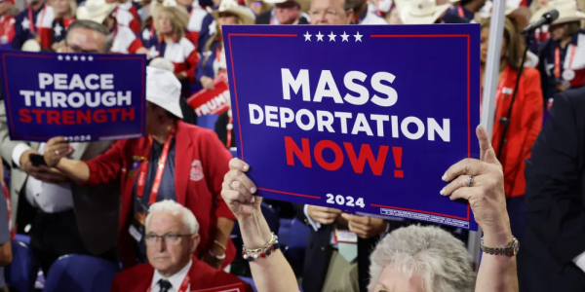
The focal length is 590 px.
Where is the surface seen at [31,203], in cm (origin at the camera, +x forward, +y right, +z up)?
(346, -152, -34)

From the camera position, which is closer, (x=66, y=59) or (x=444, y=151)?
(x=444, y=151)

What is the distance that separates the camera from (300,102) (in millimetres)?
1501

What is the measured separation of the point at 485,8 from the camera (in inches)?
185

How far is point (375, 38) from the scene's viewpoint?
1355 millimetres

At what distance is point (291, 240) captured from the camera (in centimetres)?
317

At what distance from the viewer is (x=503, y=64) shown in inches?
138

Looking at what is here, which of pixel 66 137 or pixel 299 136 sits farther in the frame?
pixel 66 137

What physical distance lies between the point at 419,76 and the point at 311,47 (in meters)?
0.27

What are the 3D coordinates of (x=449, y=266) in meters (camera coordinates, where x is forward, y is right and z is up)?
(1.58, 0.42, -0.32)

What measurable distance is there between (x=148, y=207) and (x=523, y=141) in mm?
2228

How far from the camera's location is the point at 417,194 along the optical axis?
142 cm

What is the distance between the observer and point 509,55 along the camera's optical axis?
3412 millimetres

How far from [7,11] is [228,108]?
18.5 ft

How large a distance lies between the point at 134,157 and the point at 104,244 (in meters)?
0.64

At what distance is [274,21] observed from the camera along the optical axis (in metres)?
5.32

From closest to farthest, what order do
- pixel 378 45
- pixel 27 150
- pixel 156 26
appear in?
pixel 378 45 → pixel 27 150 → pixel 156 26

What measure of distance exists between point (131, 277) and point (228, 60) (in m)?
1.44

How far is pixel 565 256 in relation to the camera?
194cm

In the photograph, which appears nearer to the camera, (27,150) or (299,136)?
(299,136)

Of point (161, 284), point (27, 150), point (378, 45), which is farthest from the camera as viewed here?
point (27, 150)

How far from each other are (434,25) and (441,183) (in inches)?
14.2

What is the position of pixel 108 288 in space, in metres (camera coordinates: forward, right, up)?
(2.76, -0.85, -0.66)
